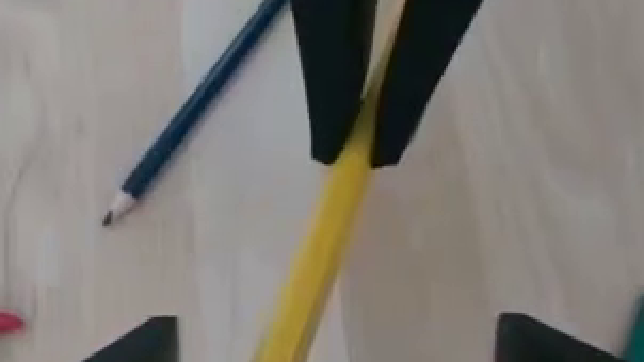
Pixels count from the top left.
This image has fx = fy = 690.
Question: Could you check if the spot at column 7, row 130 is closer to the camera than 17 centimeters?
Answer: No

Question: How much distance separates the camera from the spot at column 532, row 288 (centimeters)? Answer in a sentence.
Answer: Measured from the camera, the spot at column 532, row 288 is 22.5 centimeters away.

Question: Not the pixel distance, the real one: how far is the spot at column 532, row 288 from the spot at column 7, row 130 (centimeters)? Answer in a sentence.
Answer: The 3D distance between the spot at column 532, row 288 and the spot at column 7, row 130 comes to 19.2 centimeters.

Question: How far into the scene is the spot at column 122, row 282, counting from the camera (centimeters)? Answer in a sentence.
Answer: The spot at column 122, row 282 lies at roughly 22.8 centimeters from the camera.

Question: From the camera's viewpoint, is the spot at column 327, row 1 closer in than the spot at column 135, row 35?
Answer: Yes

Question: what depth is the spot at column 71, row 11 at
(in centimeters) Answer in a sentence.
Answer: Relative to the camera, the spot at column 71, row 11 sits at a depth of 26.6 centimeters.

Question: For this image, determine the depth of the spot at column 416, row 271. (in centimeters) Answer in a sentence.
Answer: Measured from the camera, the spot at column 416, row 271 is 22.8 centimeters away.

